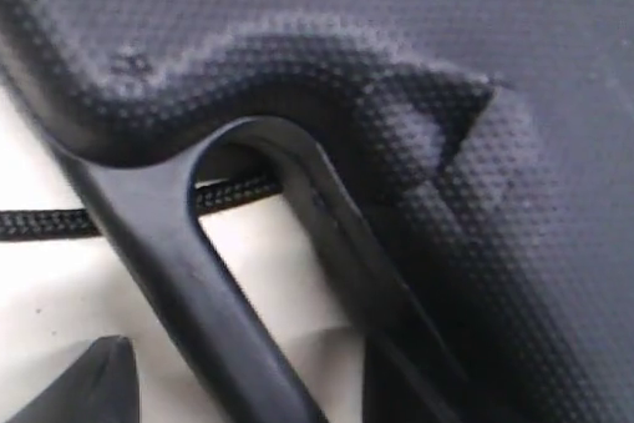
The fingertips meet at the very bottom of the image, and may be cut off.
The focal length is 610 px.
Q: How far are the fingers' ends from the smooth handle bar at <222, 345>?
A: around 3.0 cm
